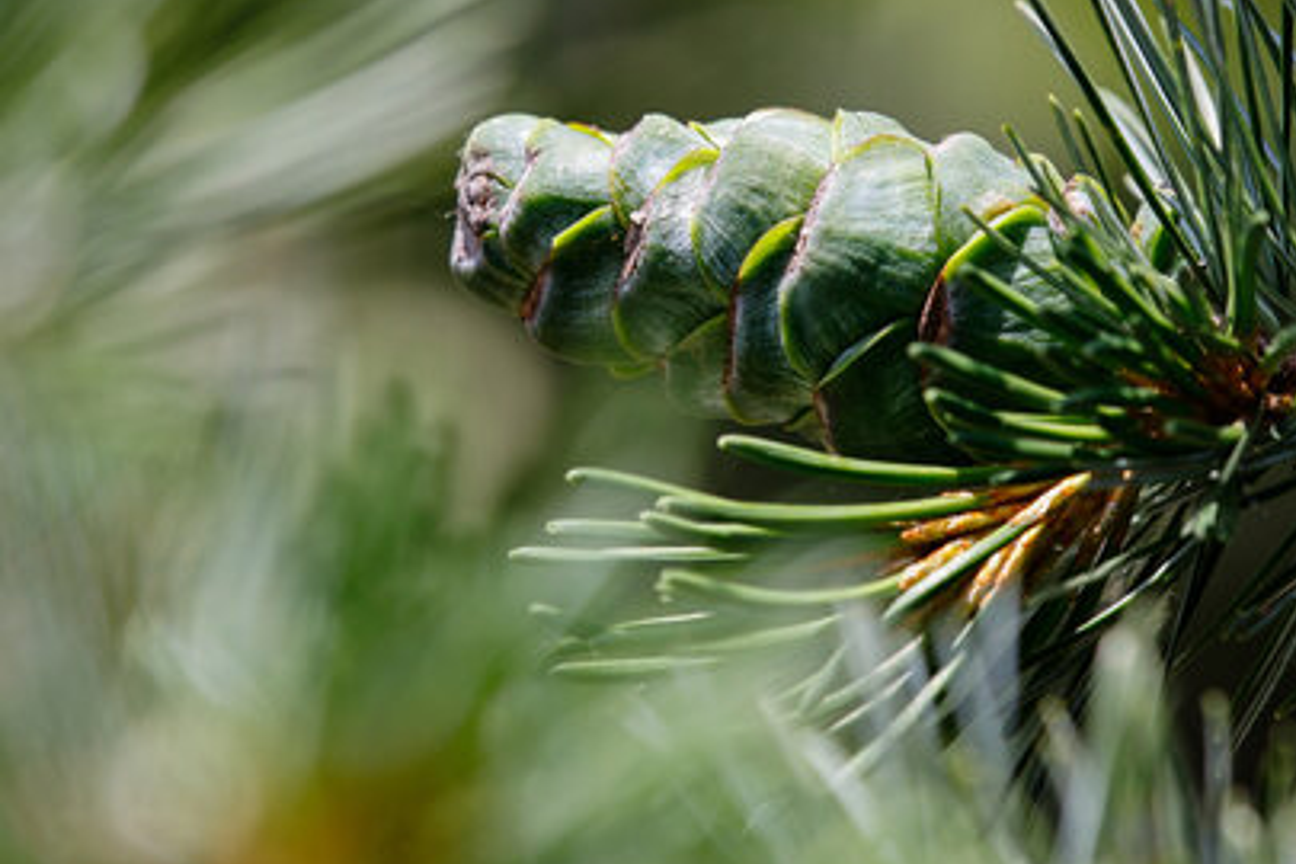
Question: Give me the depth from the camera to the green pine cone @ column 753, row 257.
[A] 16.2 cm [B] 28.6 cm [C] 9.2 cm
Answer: [B] 28.6 cm

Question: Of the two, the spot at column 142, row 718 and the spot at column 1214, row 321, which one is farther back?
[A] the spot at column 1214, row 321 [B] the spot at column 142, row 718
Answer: [A] the spot at column 1214, row 321

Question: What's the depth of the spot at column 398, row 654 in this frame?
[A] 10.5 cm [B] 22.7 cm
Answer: [B] 22.7 cm

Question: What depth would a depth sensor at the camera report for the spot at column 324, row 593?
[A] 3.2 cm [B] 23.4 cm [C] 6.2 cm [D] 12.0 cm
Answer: [B] 23.4 cm

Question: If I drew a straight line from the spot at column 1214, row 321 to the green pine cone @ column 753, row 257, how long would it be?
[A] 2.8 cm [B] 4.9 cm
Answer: [B] 4.9 cm

